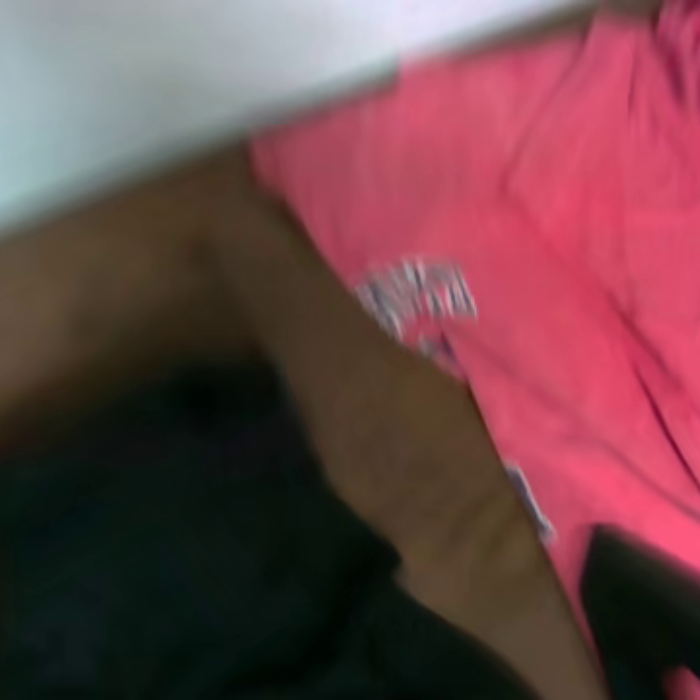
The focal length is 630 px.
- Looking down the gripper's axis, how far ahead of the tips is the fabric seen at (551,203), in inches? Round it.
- 15in.
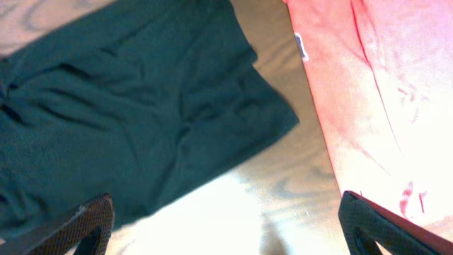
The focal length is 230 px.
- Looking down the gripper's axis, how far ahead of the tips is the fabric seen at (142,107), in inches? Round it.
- 12in.
